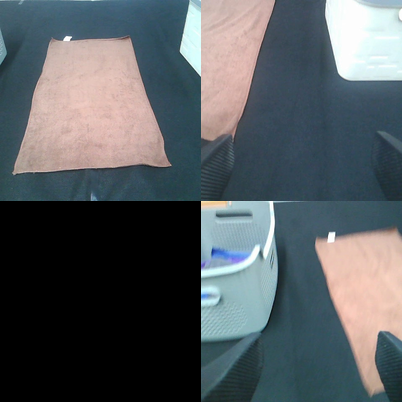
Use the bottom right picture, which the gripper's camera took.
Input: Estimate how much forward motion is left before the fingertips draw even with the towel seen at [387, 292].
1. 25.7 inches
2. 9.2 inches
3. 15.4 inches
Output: 3.
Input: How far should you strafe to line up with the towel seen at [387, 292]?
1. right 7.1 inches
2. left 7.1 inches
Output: 1.
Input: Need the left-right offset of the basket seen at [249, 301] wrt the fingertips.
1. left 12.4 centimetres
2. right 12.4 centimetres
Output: 1.
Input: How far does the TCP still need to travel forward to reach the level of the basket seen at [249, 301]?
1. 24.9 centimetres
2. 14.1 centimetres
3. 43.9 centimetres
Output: 1.
